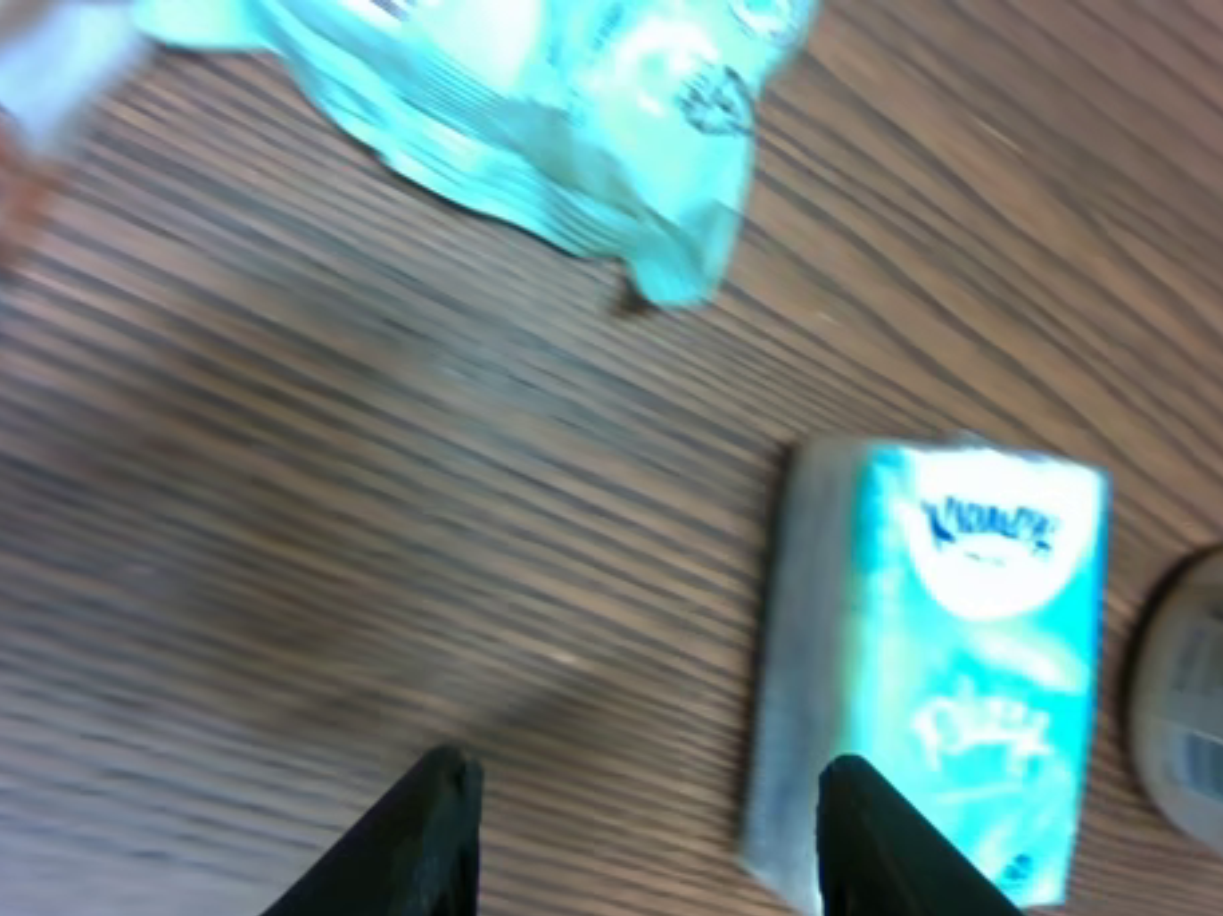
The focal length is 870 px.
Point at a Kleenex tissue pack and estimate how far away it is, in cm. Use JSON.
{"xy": [932, 620], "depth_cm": 12.8}
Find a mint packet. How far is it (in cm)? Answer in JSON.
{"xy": [557, 111], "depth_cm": 11.2}
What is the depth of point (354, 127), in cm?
11.6
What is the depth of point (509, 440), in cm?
13.1
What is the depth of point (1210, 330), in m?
0.187
